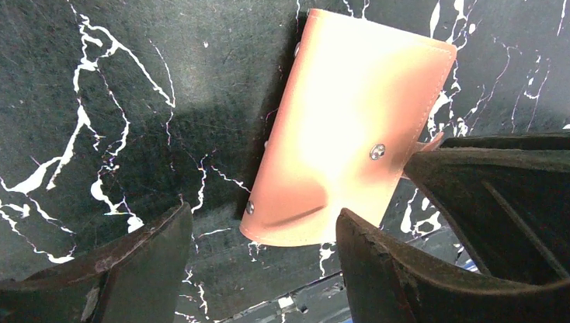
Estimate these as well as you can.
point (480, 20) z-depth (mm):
175
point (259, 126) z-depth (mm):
151
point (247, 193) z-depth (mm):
166
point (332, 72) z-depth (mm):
132
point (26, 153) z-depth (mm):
115
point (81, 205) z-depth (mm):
133
